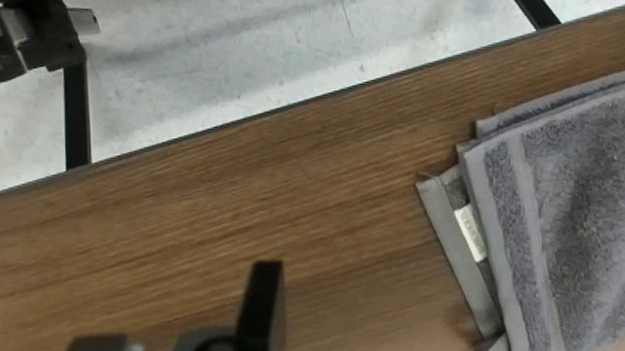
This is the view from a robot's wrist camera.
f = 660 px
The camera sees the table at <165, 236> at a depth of 414 mm.
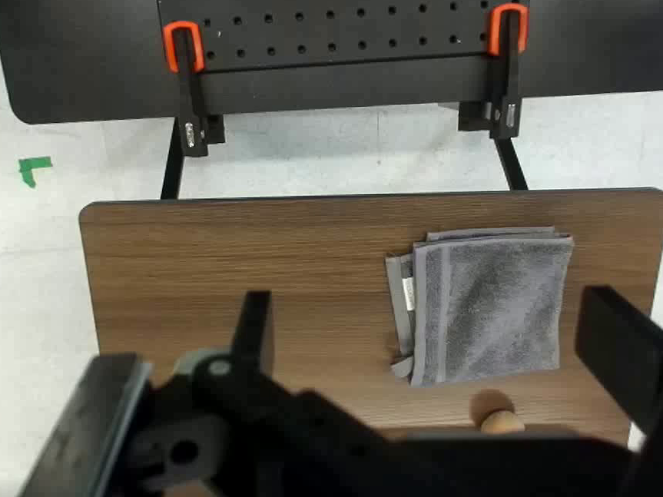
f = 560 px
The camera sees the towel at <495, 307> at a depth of 598 mm.
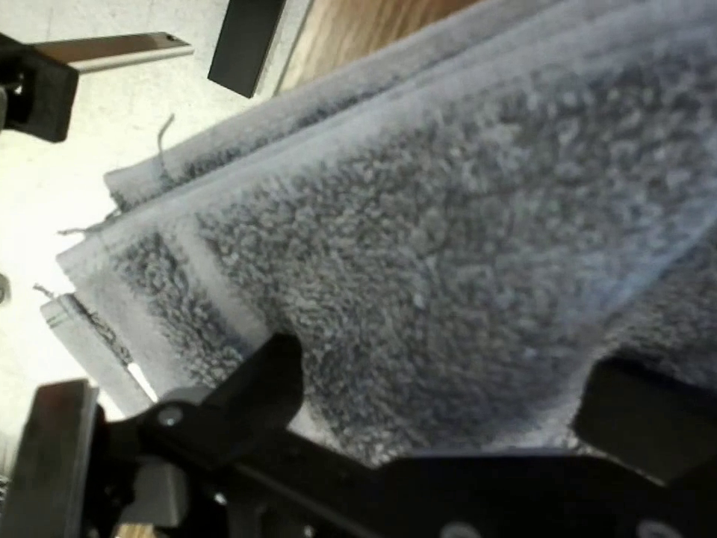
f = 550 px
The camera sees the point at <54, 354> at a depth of 1276 mm.
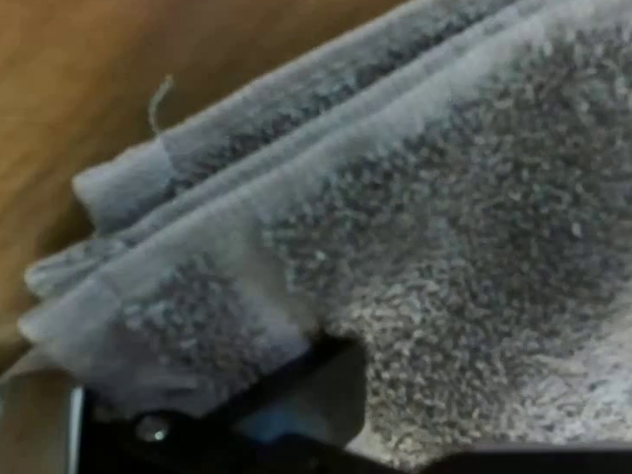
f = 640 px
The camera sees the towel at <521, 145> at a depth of 124 mm.
